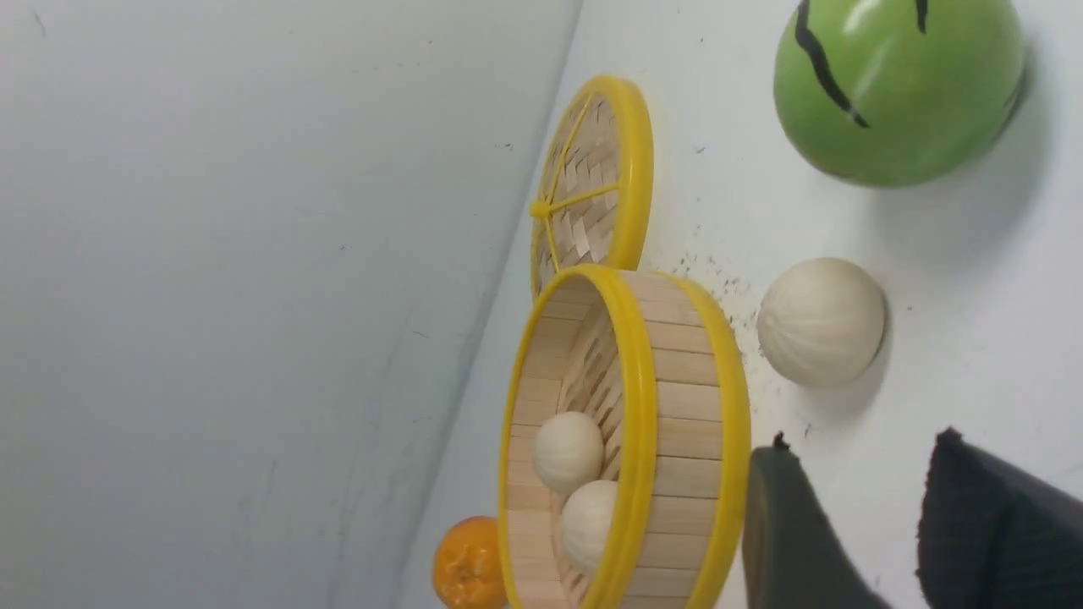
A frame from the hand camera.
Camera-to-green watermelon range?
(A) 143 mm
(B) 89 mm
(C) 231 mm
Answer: (C)
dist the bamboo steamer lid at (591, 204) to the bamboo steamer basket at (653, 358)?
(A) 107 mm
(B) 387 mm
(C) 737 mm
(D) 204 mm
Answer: (D)
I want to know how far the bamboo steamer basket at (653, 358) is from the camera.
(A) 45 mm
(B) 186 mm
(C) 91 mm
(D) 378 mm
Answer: (D)
